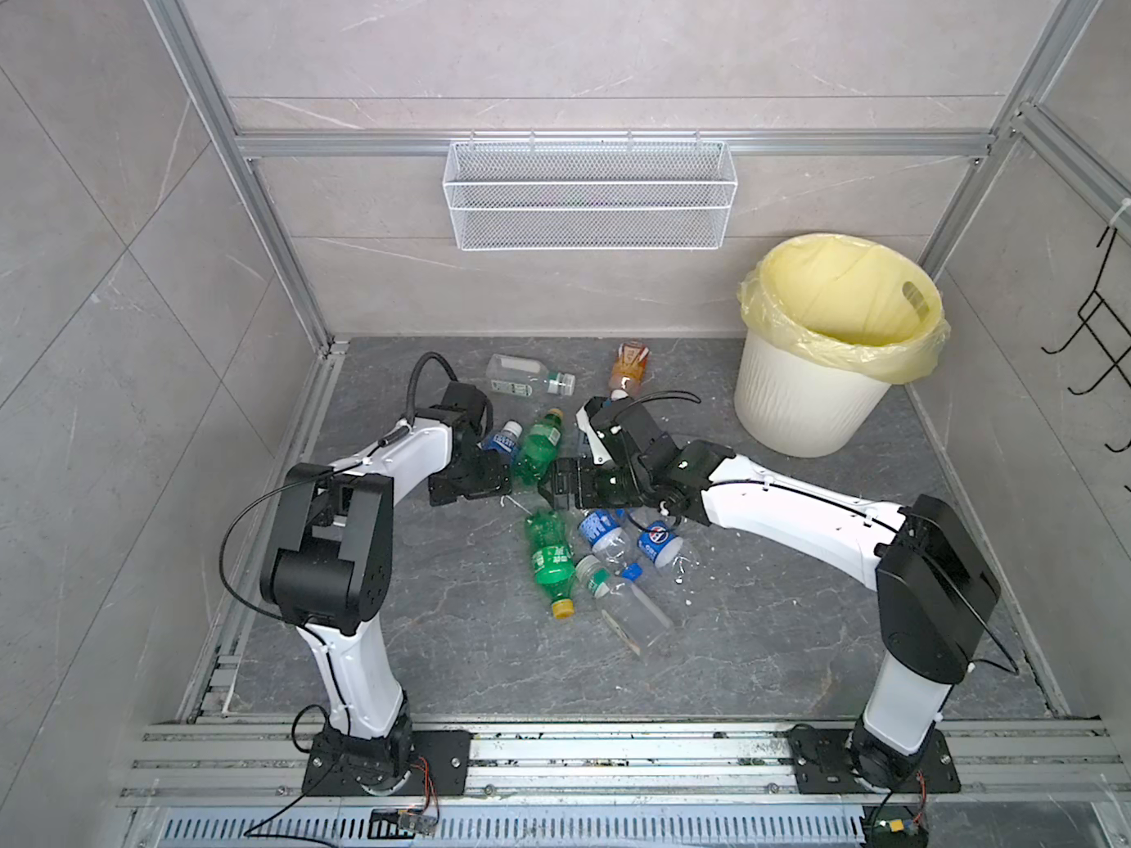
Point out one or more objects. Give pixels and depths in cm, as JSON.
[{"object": "amber tea bottle", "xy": [630, 358], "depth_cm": 112.2}]
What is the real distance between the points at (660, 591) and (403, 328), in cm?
74.8
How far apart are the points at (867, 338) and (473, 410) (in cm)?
69.7
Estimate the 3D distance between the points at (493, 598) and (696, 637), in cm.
30.1
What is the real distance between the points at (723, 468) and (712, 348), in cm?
63.9
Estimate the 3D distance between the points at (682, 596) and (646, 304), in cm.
57.8
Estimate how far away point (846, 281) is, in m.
1.02
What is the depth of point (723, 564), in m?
0.92
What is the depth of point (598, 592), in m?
0.86
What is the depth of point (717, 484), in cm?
59.6
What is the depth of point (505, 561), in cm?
92.7
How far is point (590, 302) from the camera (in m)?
1.20
